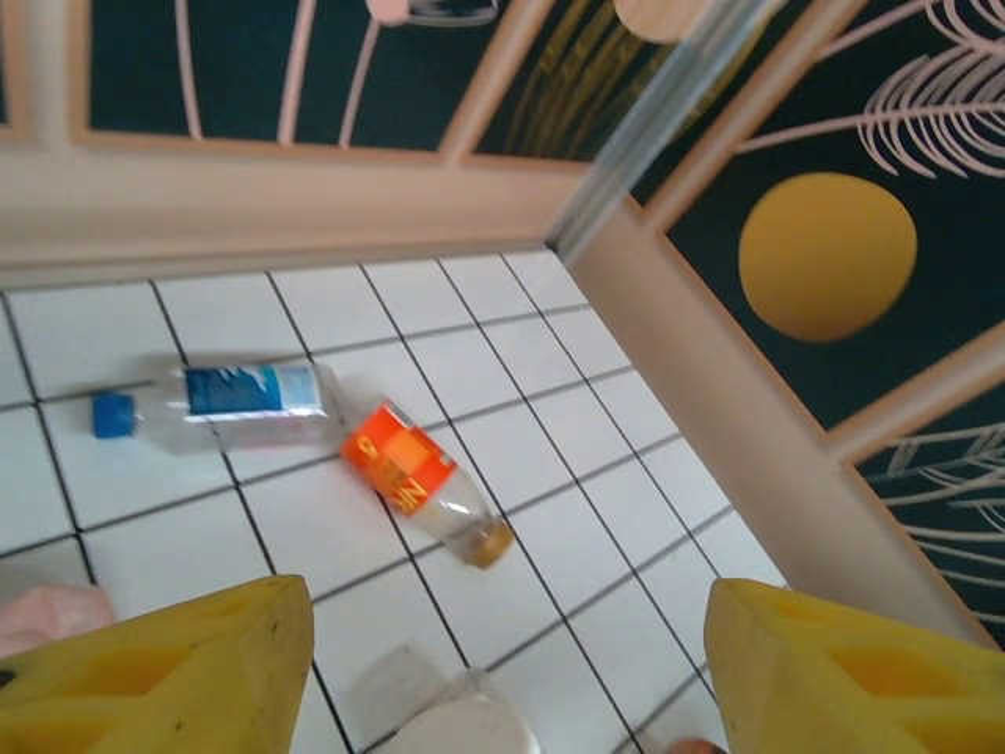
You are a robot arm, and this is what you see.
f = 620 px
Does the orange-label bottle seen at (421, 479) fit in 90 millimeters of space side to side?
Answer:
Yes.
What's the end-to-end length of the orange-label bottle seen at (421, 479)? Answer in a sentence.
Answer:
The real-world length of the orange-label bottle seen at (421, 479) comes to approximately 152 millimeters.
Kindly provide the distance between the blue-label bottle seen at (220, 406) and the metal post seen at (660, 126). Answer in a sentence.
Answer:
The distance of the blue-label bottle seen at (220, 406) from the metal post is about 597 millimeters.
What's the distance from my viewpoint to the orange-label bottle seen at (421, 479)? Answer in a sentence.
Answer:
The distance from the camera to the orange-label bottle seen at (421, 479) is 465 millimeters.
